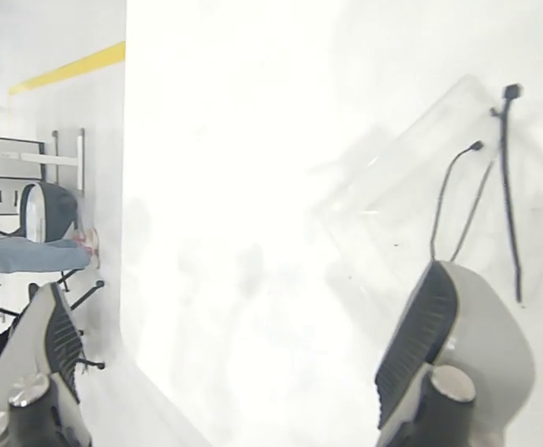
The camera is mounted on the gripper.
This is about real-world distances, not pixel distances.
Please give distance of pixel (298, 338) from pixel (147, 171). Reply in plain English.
It comes to 11.0 inches.
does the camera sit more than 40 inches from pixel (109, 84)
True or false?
True.
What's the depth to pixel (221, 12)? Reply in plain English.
Roughly 13.0 inches from the viewpoint.
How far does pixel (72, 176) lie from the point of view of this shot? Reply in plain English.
About 102.5 inches from the camera.
